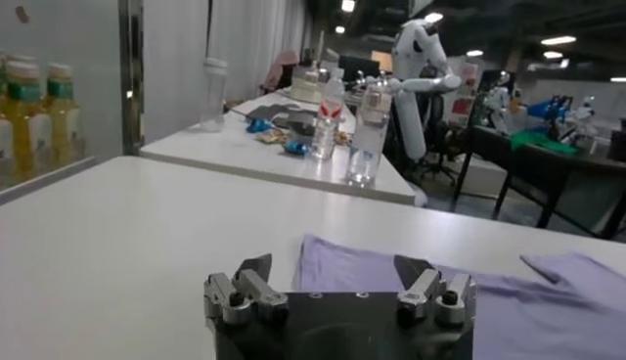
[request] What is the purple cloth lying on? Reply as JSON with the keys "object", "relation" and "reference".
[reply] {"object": "purple cloth", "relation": "on", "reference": "white table"}
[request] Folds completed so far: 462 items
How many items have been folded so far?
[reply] 462 items
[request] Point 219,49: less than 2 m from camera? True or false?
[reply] False.
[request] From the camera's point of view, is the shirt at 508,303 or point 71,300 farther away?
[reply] shirt at 508,303
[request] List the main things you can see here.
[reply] purple cloth, white tables, bottles, robot arm, chairs, gripper
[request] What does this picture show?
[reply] A gripper is held over a white table with a purple cloth on it, with bottles on another table and a white robot arm in the background.
